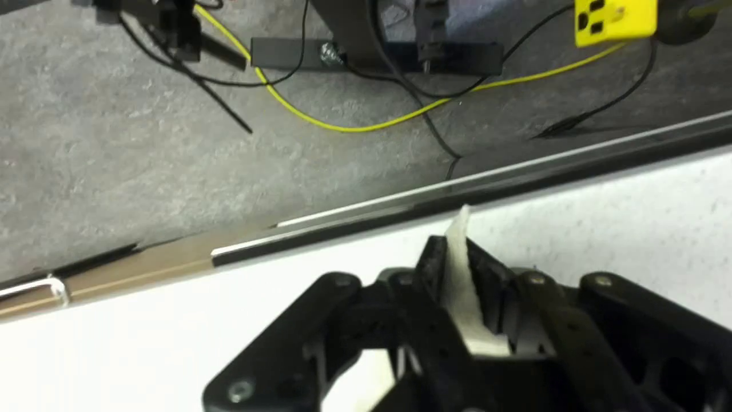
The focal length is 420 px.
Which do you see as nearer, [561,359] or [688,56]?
[561,359]

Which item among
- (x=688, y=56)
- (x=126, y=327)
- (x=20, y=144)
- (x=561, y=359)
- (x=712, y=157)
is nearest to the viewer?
(x=561, y=359)

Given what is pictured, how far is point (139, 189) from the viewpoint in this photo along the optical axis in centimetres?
126.2

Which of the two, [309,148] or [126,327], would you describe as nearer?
[126,327]

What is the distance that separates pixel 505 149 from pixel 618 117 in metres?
0.297

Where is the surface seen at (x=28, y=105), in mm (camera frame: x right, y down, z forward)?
(-1029, -308, 1273)

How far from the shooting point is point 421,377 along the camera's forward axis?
0.285 ft

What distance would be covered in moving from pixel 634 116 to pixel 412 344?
1.236 m

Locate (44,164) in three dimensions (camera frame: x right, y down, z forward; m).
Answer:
(-0.996, -0.130, 1.295)

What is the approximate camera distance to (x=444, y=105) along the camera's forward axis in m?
1.131

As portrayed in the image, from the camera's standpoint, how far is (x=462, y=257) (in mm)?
151

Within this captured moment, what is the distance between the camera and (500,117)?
3.679 ft

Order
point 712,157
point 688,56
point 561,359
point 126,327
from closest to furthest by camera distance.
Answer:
point 561,359, point 712,157, point 126,327, point 688,56

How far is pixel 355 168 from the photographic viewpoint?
3.827 feet

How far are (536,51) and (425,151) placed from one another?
1.255ft

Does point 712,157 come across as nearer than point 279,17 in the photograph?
Yes

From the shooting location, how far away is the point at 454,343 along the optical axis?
0.301 feet

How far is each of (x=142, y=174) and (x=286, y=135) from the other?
0.461 meters

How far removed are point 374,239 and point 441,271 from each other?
116 millimetres

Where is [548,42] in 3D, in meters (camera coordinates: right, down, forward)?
(0.469, -0.426, 1.090)

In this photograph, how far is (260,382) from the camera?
0.087m

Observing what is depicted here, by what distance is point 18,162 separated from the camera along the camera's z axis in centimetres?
130.6

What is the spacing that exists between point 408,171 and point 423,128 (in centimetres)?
12.3
